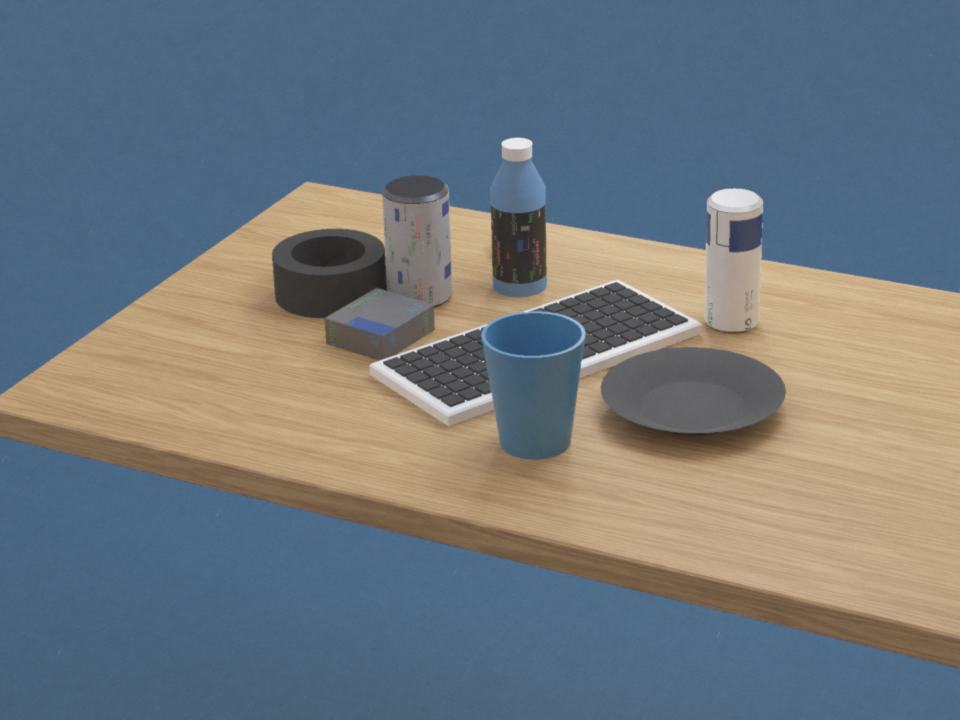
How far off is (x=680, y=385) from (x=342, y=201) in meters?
0.579

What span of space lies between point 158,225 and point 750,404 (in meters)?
2.125

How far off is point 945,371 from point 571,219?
189.1 centimetres

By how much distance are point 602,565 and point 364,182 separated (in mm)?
2368

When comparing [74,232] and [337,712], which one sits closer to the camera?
[337,712]

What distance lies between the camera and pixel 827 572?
5.796 ft

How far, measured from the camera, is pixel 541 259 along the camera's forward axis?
223.1 cm

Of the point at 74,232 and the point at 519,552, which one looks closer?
the point at 519,552

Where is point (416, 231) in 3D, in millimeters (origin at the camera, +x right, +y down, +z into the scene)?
(-62, -126, 2175)

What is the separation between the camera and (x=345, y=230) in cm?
228.1

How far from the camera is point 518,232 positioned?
86.84 inches

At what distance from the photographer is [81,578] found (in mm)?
2909

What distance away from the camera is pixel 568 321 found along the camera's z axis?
1.946 meters

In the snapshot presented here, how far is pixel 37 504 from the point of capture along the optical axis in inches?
121.40

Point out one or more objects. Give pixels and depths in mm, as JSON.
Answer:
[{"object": "cup", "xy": [534, 381], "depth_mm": 1894}, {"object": "bottle", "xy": [518, 223], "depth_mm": 2201}]

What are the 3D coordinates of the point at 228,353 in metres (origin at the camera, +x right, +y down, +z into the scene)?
(-0.244, -0.006, 2.143)

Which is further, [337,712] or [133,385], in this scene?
[337,712]

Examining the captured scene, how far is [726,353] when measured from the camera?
2.069 m
